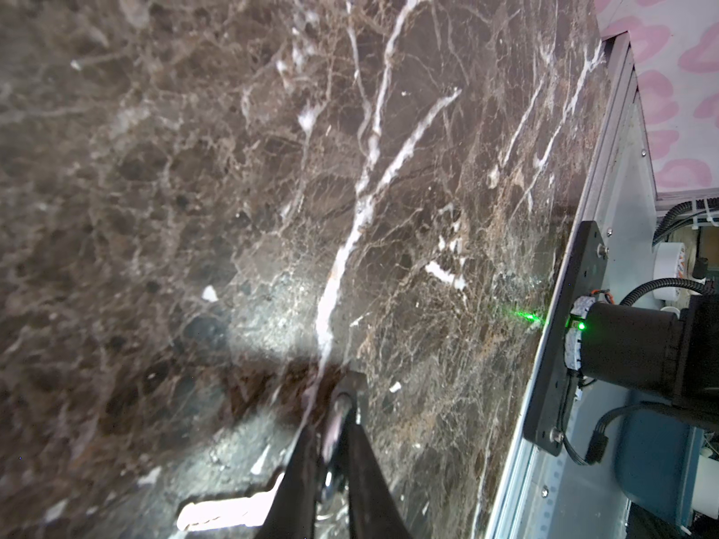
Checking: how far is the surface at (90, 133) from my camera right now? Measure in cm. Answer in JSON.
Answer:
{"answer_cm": 6.8}
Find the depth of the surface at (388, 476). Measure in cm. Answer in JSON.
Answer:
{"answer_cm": 15.4}
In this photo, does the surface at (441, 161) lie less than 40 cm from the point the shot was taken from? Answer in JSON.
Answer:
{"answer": true}
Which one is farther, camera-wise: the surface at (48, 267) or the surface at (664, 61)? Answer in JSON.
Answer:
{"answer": "surface at (664, 61)"}
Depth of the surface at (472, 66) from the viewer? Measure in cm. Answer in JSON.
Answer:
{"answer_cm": 17.4}
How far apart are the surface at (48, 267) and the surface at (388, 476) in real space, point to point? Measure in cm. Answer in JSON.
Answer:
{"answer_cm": 15.9}
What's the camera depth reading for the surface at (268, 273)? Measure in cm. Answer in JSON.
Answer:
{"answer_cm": 10.2}
